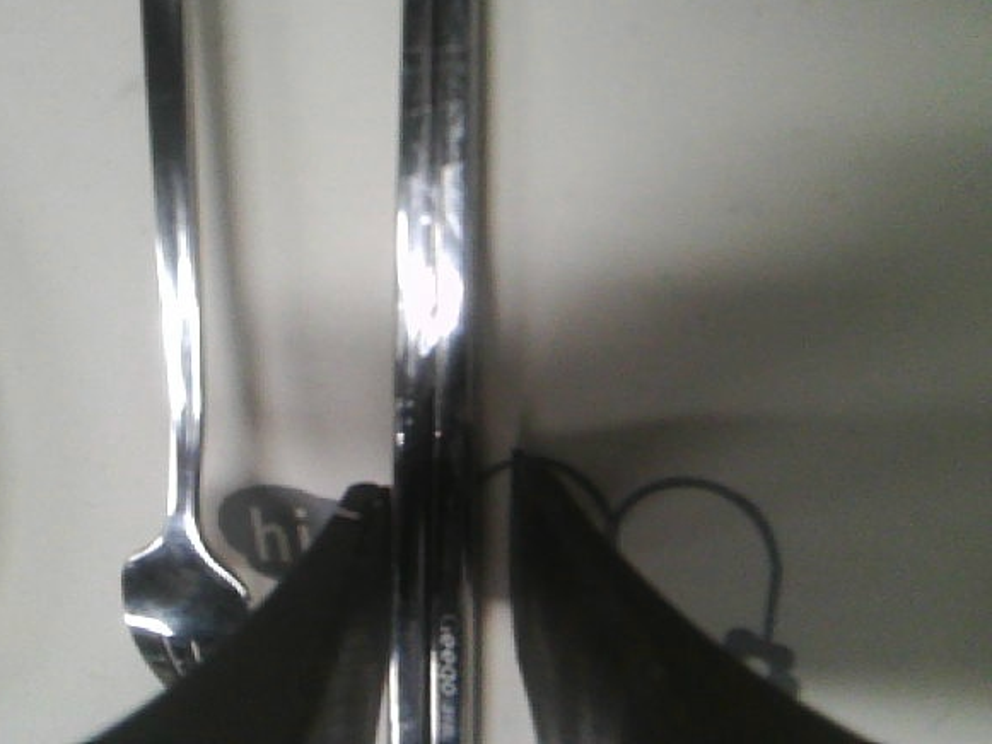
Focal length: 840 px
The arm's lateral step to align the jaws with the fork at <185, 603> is 0.043 m to the left.
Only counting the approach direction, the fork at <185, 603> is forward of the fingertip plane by 0.010 m.
